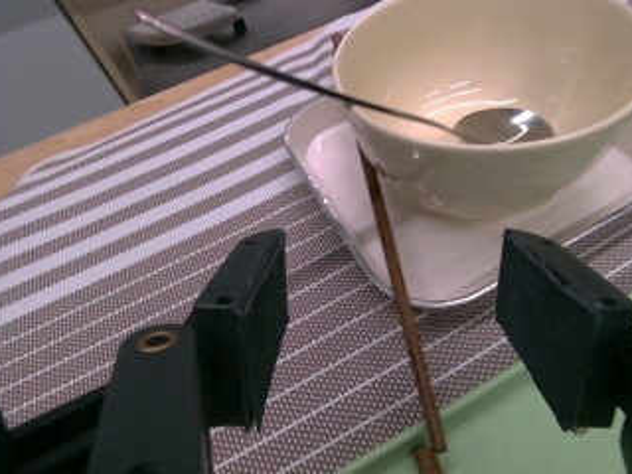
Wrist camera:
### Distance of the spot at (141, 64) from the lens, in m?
about 1.664 m

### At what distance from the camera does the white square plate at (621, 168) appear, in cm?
about 19.1 cm

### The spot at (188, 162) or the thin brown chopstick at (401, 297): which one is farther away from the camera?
the spot at (188, 162)

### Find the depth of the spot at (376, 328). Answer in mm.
about 174 mm

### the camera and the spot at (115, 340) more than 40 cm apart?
no

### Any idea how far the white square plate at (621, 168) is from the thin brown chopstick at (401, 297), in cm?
about 13.0 cm

